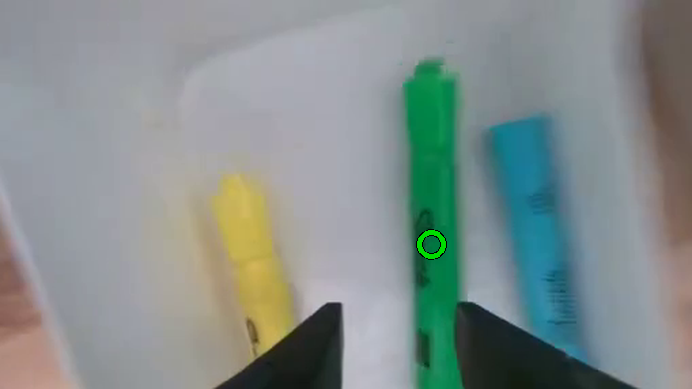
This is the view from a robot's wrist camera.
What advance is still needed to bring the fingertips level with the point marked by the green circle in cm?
4.0 centimeters.

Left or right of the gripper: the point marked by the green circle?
Right.

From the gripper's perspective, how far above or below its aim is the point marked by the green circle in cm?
0.7 centimeters up.

